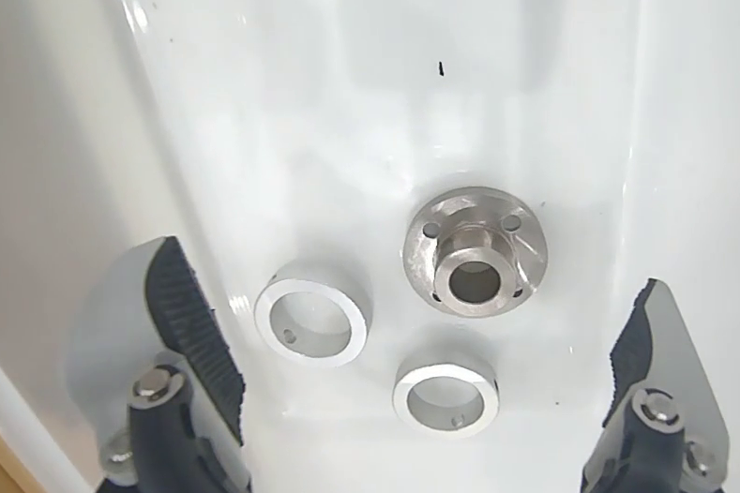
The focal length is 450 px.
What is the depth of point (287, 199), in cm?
18.1
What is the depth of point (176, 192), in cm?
18.3
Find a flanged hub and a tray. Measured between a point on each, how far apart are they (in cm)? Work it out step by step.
Flanged hub: at (476, 265), depth ≈ 16.6 cm
Tray: at (202, 39), depth ≈ 15.3 cm
Difference across the image ≈ 12.5 cm
Depth difference = 16.6 - 15.3 = 1.3 cm
Straight-line distance = sqrt(difference across the image^2 + depth difference^2) = sqrt(12.5^2 + 1.3^2) = 12.6 cm
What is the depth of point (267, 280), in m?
0.201
